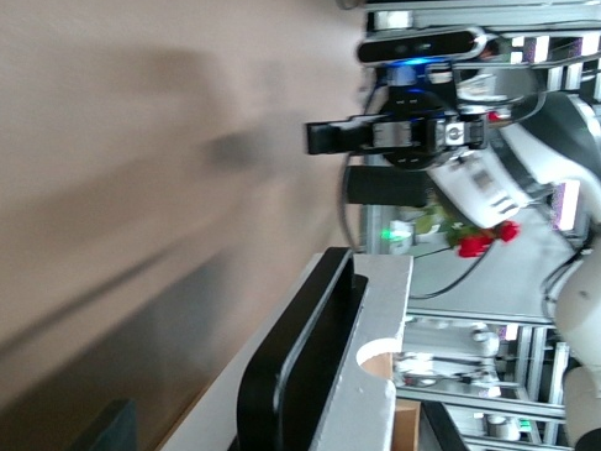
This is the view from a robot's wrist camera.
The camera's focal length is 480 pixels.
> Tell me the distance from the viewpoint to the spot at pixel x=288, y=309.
around 0.199 metres
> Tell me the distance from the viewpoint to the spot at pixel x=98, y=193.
around 0.287 metres
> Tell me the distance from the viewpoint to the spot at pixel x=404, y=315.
around 0.247 metres
